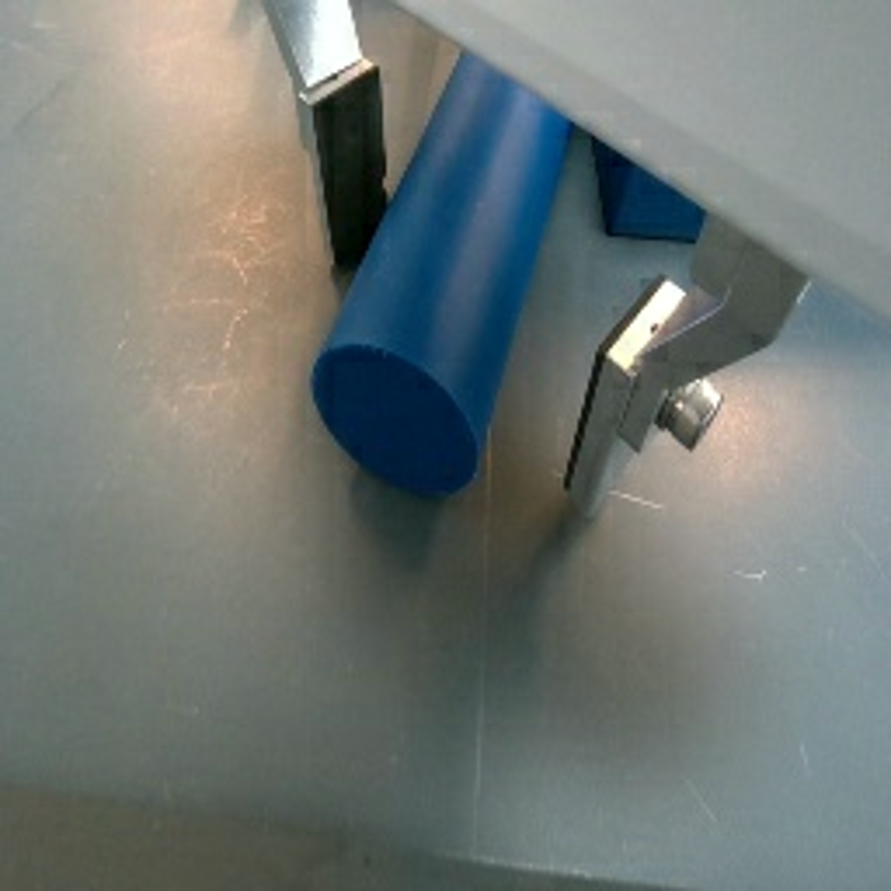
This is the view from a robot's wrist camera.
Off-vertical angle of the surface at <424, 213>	78 deg
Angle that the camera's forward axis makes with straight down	33 deg
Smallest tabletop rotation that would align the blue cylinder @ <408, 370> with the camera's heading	15 deg
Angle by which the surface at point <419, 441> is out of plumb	3 deg
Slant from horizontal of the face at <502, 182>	24 deg
